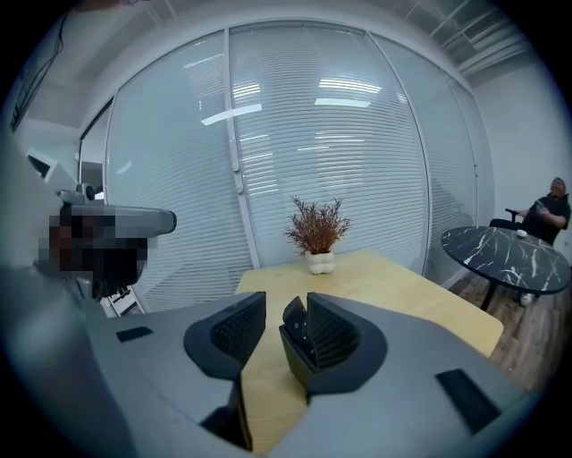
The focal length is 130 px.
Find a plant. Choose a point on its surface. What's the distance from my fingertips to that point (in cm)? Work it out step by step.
Where the fingertips would meet: at (277, 290), depth ≈ 10.7 cm
Plant: at (318, 226), depth ≈ 44.4 cm
Forward = object depth - fingertip depth = 44.4 - 10.7 = 33.7 cm
Right of the fingertips ≈ 11.5 cm
Down from the fingertips ≈ -5.5 cm
Straight-line distance = √(forward² + right² + down²) = √(33.7² + 11.5² + (-5.5)²) = 36.0 cm
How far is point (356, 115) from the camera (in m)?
0.53
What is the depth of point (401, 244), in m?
0.66
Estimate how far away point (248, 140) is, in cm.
54.2
